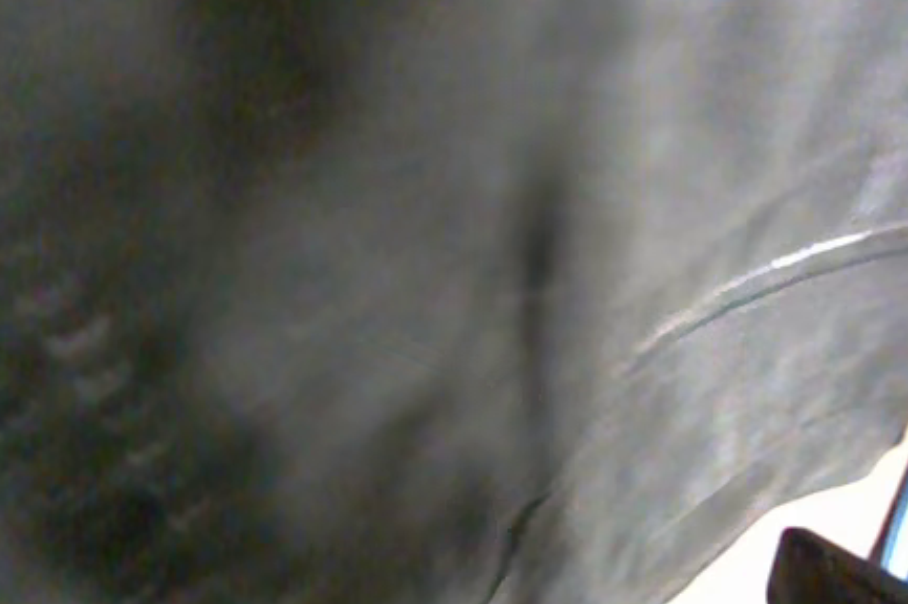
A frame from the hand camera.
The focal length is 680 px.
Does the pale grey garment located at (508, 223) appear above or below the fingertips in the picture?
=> In the picture, the pale grey garment located at (508, 223) is above the fingertips.
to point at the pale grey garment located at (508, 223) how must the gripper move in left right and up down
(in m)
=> Depth aside, aligning with the pale grey garment located at (508, 223) needs a move of 0.012 metres to the right and 0.034 metres up.
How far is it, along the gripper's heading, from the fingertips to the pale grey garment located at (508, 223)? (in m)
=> The pale grey garment located at (508, 223) lies ahead of the gripper tips, along the gripper axis, by 0.044 metres.
